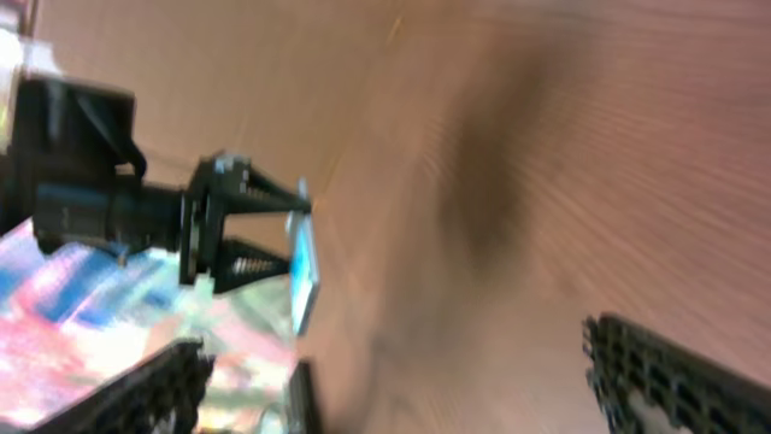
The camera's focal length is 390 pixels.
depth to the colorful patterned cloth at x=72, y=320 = 913 mm.
